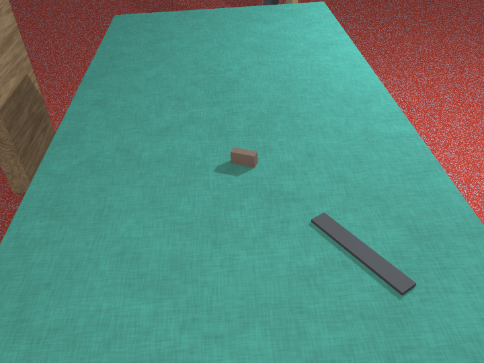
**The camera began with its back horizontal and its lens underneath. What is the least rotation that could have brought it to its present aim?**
52°

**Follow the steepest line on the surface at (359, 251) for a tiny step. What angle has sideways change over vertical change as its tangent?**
90°

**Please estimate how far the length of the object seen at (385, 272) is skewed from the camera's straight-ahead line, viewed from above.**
33°

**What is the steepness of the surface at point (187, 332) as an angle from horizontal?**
0°

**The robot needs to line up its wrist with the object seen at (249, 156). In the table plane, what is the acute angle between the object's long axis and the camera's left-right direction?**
21°

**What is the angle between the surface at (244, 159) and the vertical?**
0°

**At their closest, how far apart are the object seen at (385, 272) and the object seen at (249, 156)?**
20 cm

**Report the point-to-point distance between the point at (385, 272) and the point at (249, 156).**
37 cm

